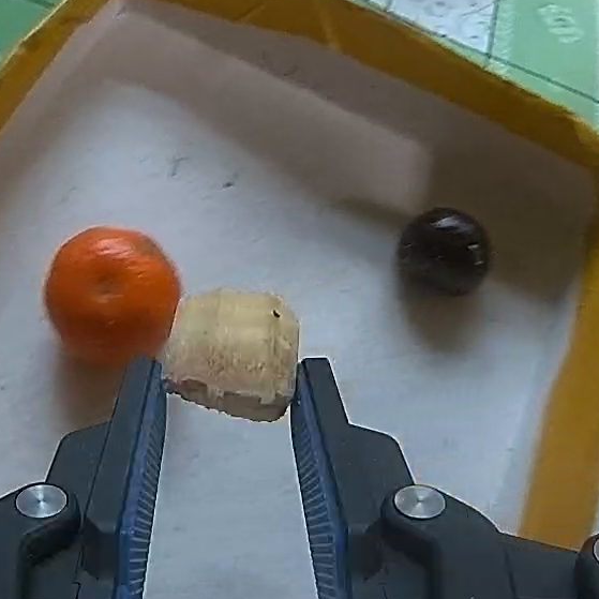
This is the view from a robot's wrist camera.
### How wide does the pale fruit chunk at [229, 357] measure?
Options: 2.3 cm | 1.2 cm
2.3 cm

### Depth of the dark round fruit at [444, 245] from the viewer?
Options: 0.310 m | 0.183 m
0.183 m

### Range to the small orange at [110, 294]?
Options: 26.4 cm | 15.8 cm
15.8 cm

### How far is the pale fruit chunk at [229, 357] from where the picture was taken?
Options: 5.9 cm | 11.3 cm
11.3 cm

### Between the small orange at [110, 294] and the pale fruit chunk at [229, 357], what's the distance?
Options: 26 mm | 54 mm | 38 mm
54 mm

